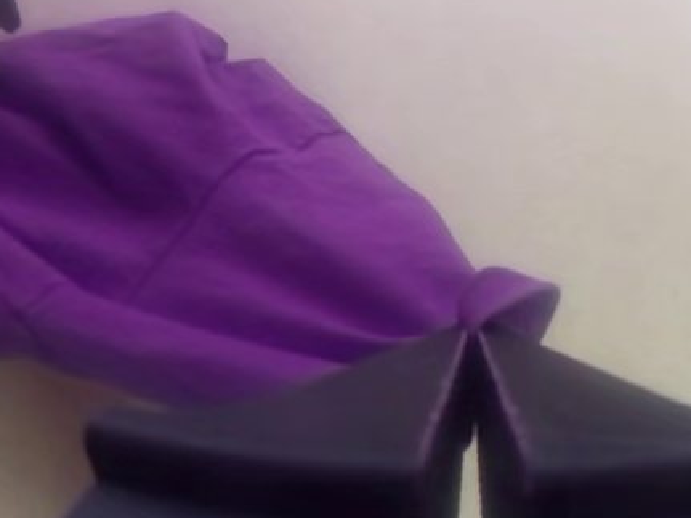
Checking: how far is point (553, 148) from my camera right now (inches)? Roughly 11.4 inches.
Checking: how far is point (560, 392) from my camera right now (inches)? Roughly 2.3 inches.
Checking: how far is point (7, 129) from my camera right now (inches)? Roughly 9.0 inches.
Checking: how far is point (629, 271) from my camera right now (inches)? Roughly 10.6 inches.
